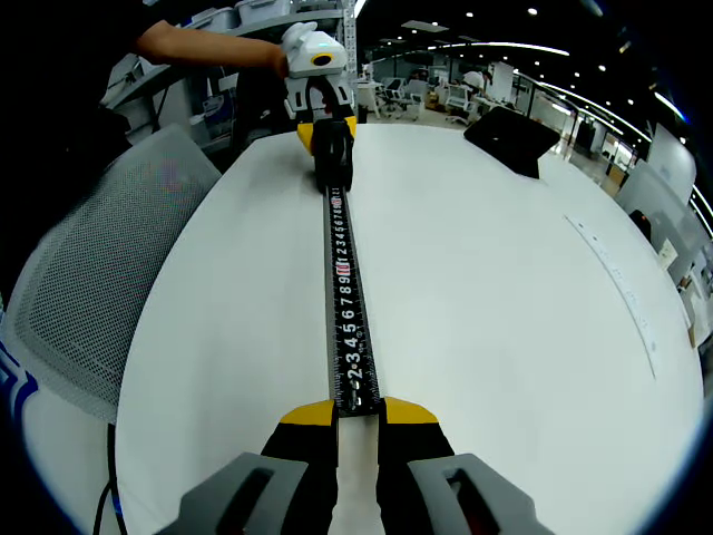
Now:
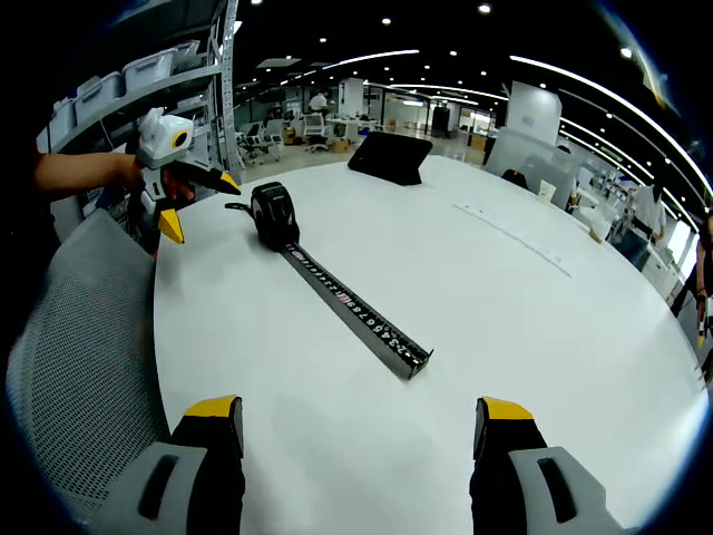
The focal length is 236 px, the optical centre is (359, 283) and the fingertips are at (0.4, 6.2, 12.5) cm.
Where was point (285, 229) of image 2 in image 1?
[337, 169]
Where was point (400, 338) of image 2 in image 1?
[365, 357]
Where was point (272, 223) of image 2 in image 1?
[326, 159]
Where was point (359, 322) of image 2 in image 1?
[333, 307]
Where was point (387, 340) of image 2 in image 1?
[346, 350]
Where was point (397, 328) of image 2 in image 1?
[370, 341]
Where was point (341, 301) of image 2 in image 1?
[336, 271]
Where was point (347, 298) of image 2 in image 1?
[347, 270]
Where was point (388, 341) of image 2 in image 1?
[346, 352]
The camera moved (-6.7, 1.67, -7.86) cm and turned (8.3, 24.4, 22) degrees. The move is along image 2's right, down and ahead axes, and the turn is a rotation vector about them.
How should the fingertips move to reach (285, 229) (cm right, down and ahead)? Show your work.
In image 1: (337, 169)
Lens distortion: small
With the camera's turn undone = (337, 169) rotated by (-8.3, -24.4, -22) degrees = (189, 231)
Shift in x = 189 - 285 = -96 px
Pixels from centre = 189 - 359 = -170 px
Depth = (focal length × move right - pixels from centre × move ahead) / shift = (236 × (-6.7) - (-170) × (-7.86)) / (-96) = (-1581.2 - 1336.2) / (-96) = -2917.4 / (-96) = 30.4 cm
Right of the camera ≈ -10.1 cm
Down from the camera ≈ -7.4 cm
From the fingertips = (right, down, depth) - fingertips = (-10.1, -7.4, 30.4) - (0.4, 6.2, 12.5) = (-10.5, -13.6, 17.9) cm
Between the fingers? no
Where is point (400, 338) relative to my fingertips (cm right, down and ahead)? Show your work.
In image 1: (365, 357)
Lens distortion: small
With the camera's turn undone = (365, 357) rotated by (-8.3, -24.4, -22) degrees = (298, 414)
Shift in x = 298 - 400 = -102 px
Pixels from centre = 298 - 359 = -61 px
Depth = (focal length × move right - pixels from centre × move ahead) / shift = (236 × (-6.7) - (-61) × (-7.86)) / (-102) = (-1581.2 - 479.46) / (-102) = -2060.66 / (-102) = 20.2 cm
Right of the camera = (x - centre x) × depth / focal length = (400 - 359) × 20.2 / 236 = 3.5 cm
Down from the camera = (y - centre y) × depth / focal length = (338 - 283) × 20.2 / 236 = 4.7 cm
From the fingertips = (right, down, depth) - fingertips = (3.5, 4.7, 20.2) - (0.4, 6.2, 12.5) = (3.1, -1.5, 7.7) cm
Between the fingers? no
